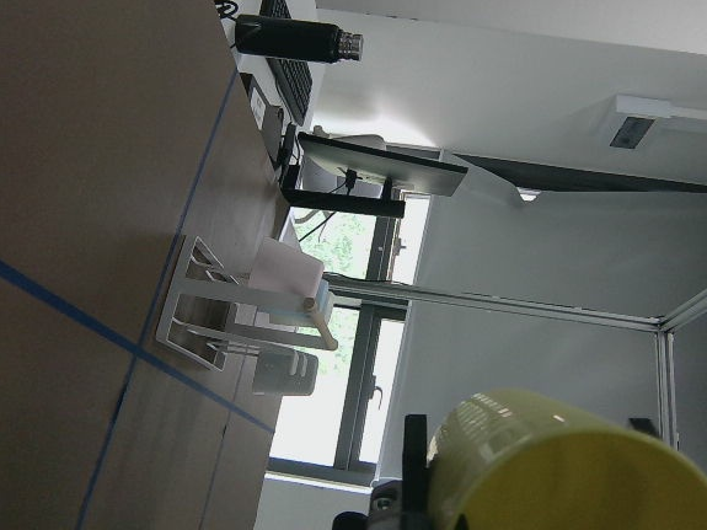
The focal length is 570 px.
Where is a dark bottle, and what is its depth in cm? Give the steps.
Position in the image: (267, 37)
Edge pixels: (235, 33), (361, 46)
Span in the image = sqrt((361 - 235)**2 + (46 - 33)**2) = 127 px
True span ~ 22.8 cm
Depth = focal length * true span / span in the image = 570 * 22.8 / 127 = 102.3 cm
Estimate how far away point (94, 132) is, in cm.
48.2
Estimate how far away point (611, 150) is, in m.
2.901
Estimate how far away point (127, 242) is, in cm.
56.3
